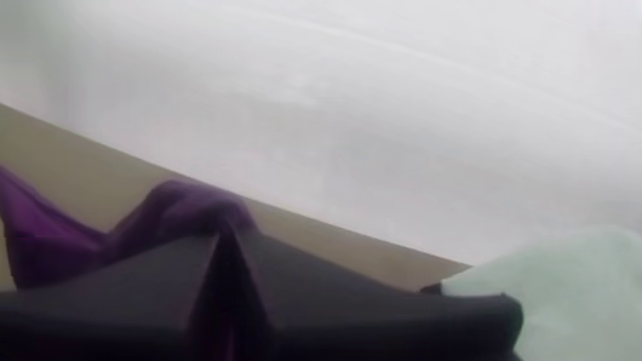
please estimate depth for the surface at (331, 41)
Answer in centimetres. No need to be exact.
55 cm
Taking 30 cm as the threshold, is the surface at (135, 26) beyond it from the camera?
yep
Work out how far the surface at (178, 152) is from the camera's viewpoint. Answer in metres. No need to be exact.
0.71 m
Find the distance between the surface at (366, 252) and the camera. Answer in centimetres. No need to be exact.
53 cm
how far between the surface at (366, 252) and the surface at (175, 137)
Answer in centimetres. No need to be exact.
39 cm
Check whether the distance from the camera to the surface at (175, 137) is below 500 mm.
nope
